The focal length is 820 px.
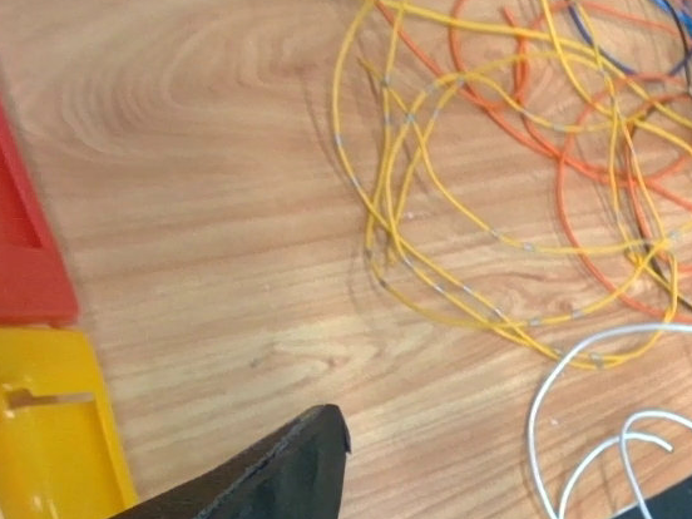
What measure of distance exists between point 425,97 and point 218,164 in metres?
0.07

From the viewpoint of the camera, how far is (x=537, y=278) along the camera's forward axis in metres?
0.28

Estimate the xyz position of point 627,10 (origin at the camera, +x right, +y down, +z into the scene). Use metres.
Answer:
(0.115, -0.103, 0.328)

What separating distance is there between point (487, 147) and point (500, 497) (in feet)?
0.39

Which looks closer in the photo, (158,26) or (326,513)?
(326,513)

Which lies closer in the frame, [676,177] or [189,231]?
[189,231]

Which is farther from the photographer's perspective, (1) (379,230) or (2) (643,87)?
(2) (643,87)

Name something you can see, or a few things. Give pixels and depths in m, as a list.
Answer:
- light-brown wood-grain tabletop [211, 154]: 0.253 m

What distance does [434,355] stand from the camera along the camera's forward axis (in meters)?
0.26

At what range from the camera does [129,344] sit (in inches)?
9.08

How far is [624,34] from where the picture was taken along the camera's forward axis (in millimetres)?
323

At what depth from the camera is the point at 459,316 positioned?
0.867 feet

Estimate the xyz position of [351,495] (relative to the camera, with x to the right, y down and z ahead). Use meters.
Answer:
(0.002, 0.068, 0.237)

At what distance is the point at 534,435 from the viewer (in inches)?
10.25

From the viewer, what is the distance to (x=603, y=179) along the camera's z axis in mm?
299

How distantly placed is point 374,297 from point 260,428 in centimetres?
5.3

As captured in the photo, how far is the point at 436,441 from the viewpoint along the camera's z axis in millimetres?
249

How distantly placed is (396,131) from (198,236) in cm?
7.4
